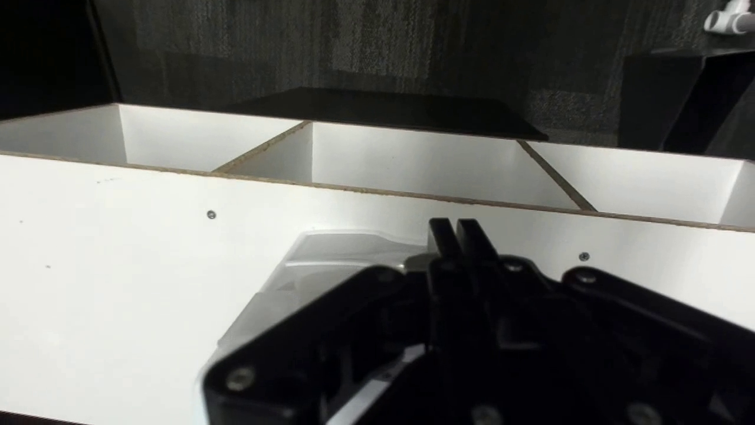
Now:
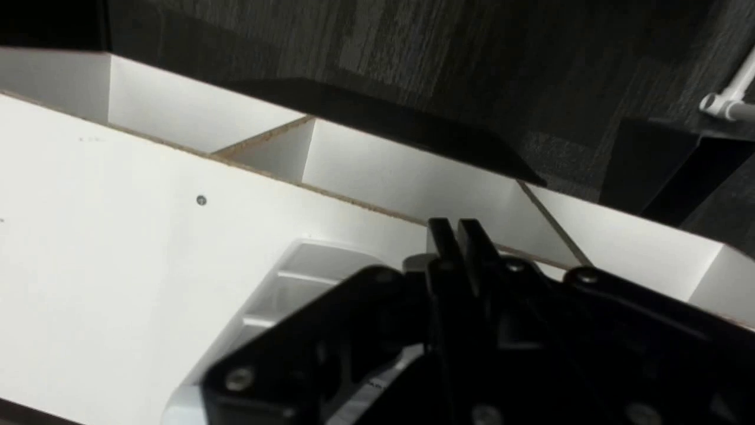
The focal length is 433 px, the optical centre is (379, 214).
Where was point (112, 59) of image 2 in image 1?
[120, 108]
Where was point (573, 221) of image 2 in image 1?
[578, 170]
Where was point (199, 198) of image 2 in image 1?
[209, 213]
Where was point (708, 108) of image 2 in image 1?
[713, 27]
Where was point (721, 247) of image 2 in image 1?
[741, 165]
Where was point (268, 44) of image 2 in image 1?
[262, 63]
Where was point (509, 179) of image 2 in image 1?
[509, 140]
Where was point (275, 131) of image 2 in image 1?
[273, 141]
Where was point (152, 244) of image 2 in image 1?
[178, 263]
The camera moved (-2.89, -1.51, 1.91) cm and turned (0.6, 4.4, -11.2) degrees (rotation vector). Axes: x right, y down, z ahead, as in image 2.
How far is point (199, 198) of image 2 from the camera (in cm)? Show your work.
Match in image 1: (209, 213)
Lens distortion: small
Without the rotation = (209, 213) rotated by (-0.6, -4.4, 11.2) degrees = (173, 180)
Parallax in x = 173 - 199 = -26 px
Pixels from centre = 173 - 379 = -206 px
Depth = (focal length × move right - pixels from centre × move ahead) / parallax = (433 × (-2.89) - (-206) × 1.91) / (-26) = (-1251.37 - (-393.46)) / (-26) = -857.91 / (-26) = 33.0 cm
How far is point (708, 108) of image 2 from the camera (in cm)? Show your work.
Match in image 1: (713, 27)
Lens distortion: small
Without the rotation = (713, 27) rotated by (-0.6, -4.4, 11.2) degrees = (689, 104)
Parallax in x = 689 - 708 = -19 px
Pixels from centre = 689 - 379 = 310 px
Depth = (focal length × move right - pixels from centre × move ahead) / parallax = (433 × (-2.89) - 310 × 1.91) / (-19) = (-1251.37 - 592.1) / (-19) = -1843.47 / (-19) = 97.0 cm
